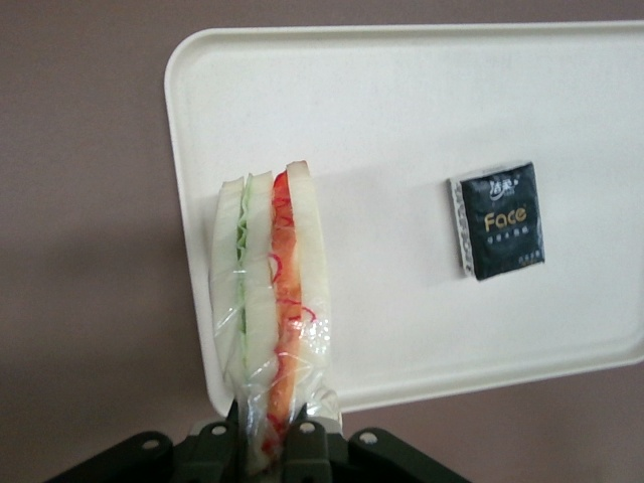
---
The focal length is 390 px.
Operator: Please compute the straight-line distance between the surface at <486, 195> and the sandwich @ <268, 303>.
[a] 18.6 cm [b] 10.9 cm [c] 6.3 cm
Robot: a
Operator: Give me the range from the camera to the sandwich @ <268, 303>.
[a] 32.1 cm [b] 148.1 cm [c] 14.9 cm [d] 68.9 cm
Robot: c
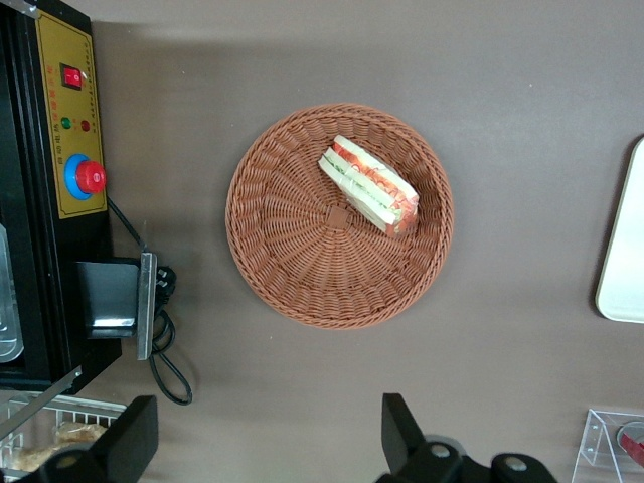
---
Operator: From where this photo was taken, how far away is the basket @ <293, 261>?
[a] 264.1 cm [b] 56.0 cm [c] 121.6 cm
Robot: b
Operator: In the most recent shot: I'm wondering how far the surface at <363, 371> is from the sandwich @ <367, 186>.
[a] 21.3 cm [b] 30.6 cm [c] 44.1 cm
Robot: b
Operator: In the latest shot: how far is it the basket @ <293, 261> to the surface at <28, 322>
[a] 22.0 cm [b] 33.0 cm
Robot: b
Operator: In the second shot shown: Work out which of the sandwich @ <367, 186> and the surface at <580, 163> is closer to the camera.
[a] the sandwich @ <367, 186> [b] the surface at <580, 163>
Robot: a
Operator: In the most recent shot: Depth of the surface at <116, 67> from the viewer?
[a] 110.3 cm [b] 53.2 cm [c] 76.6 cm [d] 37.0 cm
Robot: b
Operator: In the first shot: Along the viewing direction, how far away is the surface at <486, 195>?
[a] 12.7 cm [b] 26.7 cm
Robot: b
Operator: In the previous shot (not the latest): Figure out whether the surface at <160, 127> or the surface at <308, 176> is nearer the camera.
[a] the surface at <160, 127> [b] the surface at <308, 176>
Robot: b
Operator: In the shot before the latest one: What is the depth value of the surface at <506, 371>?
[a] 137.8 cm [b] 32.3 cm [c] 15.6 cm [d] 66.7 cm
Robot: b
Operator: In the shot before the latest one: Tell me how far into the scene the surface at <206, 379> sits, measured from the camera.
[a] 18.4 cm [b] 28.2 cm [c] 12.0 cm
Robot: b
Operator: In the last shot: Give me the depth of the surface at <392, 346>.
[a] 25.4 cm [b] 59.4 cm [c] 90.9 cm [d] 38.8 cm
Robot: b
